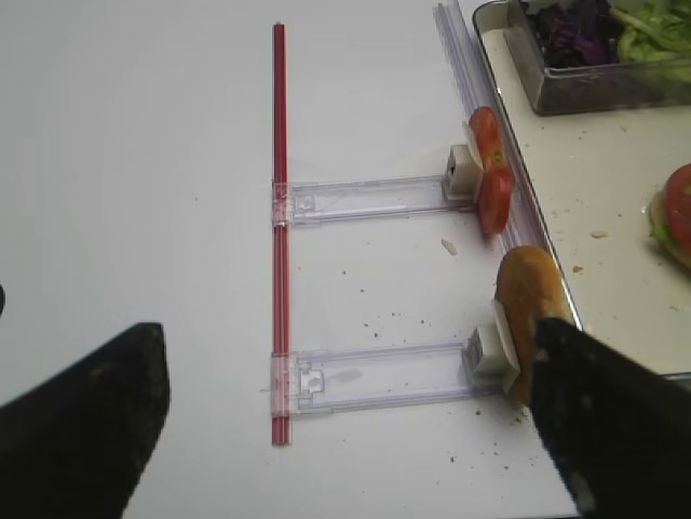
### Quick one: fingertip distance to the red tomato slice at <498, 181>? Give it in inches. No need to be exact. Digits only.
10

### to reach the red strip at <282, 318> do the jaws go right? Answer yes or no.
No

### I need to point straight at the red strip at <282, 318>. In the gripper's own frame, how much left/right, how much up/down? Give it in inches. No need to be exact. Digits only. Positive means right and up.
[-2, -4]

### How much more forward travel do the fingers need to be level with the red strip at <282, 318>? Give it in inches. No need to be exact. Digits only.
8

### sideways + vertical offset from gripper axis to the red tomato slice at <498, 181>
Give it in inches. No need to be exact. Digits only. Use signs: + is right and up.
[4, -1]

